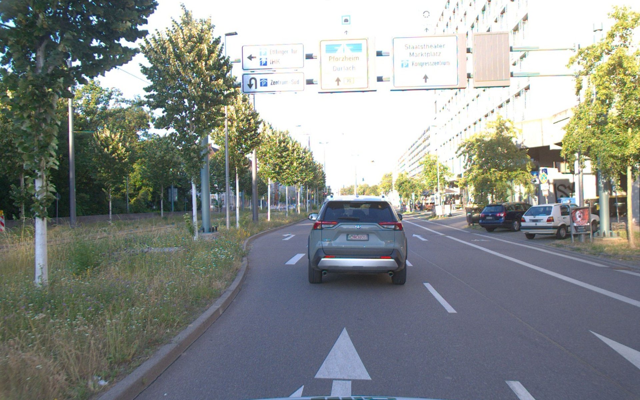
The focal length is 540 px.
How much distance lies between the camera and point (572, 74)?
20007 millimetres

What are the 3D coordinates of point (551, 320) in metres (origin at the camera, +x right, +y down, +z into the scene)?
(3.05, 1.58, 7.24)

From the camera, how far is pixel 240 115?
88.1ft

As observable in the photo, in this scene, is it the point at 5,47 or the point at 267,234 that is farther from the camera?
the point at 267,234

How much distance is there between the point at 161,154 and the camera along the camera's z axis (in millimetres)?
48592

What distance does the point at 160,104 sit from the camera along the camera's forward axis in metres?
17.3

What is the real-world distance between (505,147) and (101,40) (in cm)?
2779

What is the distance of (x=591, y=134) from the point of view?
55.3ft

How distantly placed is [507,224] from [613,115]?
39.6 feet

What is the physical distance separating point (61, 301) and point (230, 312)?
219 centimetres

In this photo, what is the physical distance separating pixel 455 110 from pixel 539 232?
2284 inches

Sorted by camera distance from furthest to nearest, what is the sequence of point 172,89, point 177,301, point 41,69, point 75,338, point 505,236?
point 505,236 > point 172,89 > point 41,69 > point 177,301 > point 75,338

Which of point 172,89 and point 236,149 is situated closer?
point 172,89

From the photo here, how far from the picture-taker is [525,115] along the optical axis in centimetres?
4565

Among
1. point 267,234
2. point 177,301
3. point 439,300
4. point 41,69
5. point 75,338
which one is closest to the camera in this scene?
point 75,338

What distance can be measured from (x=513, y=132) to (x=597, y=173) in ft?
53.4

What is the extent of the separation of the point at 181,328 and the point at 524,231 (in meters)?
19.4

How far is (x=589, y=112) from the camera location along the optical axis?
56.5 ft

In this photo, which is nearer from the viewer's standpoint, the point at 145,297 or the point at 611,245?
the point at 145,297

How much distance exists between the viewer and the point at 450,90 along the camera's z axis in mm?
19968

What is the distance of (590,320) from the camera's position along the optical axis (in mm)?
7268

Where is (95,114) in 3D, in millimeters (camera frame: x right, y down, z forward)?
(-24128, -8201, 56550)

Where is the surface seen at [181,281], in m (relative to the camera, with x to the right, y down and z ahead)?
(-2.37, 1.33, 8.84)
